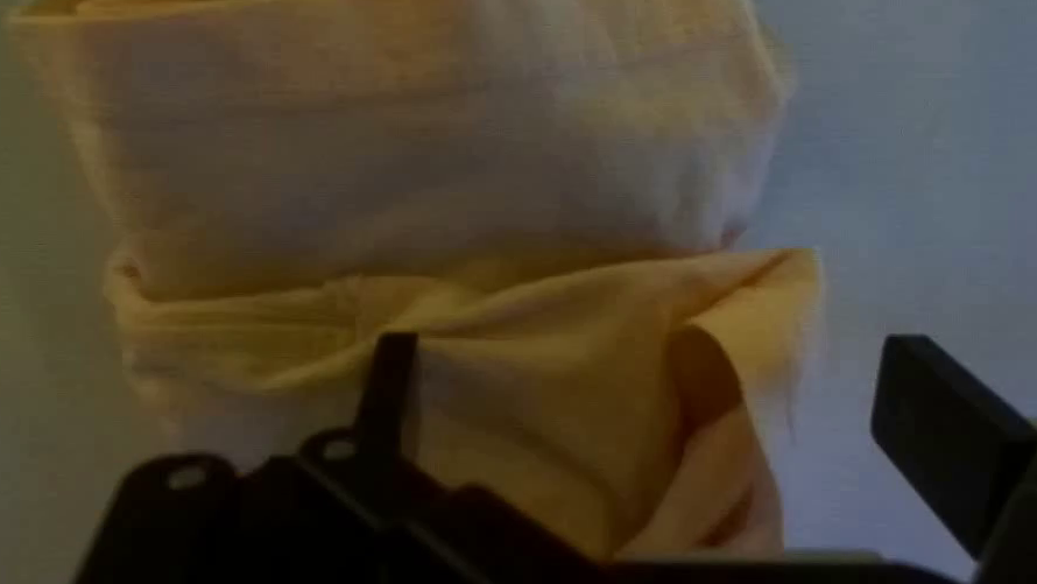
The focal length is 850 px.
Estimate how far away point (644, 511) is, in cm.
18.5
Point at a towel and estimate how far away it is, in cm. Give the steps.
Position in the image: (410, 71)
Endpoints: (93, 188), (759, 188)
Size in the image = 759 - 93 = 666 px
True size ≈ 14.5 cm
Depth = focal length * true size / size in the image = 850 * 14.5 / 666 = 18.5 cm
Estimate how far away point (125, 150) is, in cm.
16.7
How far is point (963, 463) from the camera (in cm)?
13.2
